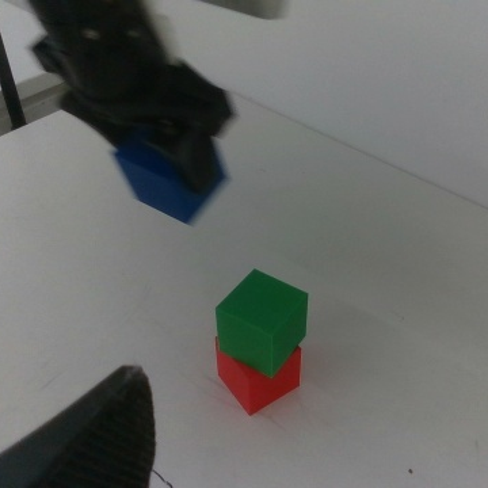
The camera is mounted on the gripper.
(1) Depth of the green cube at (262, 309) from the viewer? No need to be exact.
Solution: ~45 cm
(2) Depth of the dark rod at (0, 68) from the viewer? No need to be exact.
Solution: ~79 cm
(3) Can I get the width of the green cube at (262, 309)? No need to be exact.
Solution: ~7 cm
